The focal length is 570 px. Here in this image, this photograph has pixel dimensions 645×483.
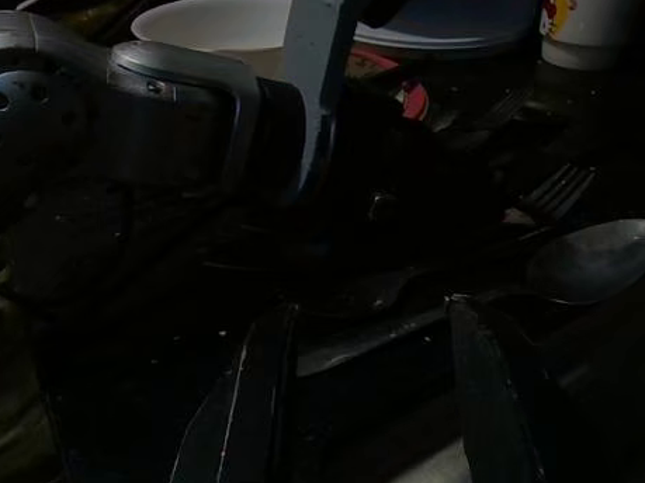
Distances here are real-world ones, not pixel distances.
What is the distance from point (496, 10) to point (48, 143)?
45.0cm

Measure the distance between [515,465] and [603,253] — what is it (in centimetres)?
21.1

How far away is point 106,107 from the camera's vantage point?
0.673 feet

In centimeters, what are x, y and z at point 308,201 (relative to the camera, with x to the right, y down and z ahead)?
(-0.6, -1.9, 24.8)

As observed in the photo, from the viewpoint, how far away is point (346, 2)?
0.21 meters

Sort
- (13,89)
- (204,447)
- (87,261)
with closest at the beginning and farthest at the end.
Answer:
(204,447), (13,89), (87,261)

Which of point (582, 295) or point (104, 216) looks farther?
point (104, 216)

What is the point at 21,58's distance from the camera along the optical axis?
0.618ft

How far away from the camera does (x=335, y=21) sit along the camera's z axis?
0.21 meters

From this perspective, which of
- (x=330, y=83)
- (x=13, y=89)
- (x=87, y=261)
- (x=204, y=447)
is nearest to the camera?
(x=204, y=447)

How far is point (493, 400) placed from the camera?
82mm

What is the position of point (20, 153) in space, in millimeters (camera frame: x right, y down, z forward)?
(-105, -31, 195)

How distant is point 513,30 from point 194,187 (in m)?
0.41

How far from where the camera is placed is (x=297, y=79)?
0.774ft

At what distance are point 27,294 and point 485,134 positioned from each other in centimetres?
27.5

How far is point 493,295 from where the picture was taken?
245 mm

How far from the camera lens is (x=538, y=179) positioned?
326 mm

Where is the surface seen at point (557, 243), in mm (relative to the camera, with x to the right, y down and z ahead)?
(112, 0, 266)

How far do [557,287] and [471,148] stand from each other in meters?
0.12

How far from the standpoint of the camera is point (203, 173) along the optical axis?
23.2 centimetres

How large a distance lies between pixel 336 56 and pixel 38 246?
0.17 m

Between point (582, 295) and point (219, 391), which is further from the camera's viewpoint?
point (582, 295)

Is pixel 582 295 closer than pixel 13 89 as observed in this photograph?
No
